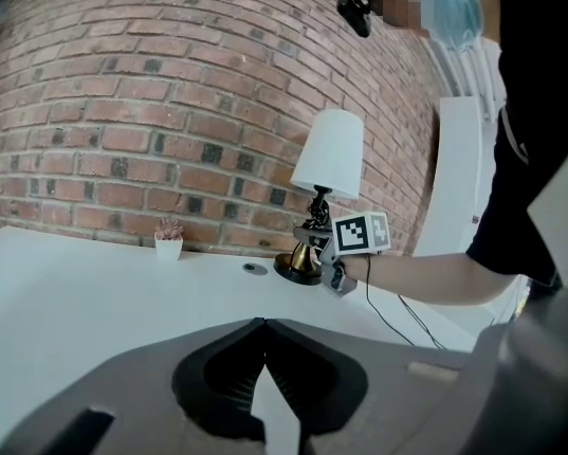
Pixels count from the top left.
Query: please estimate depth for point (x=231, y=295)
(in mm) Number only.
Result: 240
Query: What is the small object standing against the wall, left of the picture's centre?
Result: A small plant in a white pot
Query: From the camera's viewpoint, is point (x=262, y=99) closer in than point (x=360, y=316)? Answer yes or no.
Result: No
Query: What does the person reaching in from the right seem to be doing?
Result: They seem to be using a hand-held gripper to grasp or operate a table lamp.
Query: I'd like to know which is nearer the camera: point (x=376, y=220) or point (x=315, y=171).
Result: point (x=376, y=220)
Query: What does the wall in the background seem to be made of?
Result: Brick
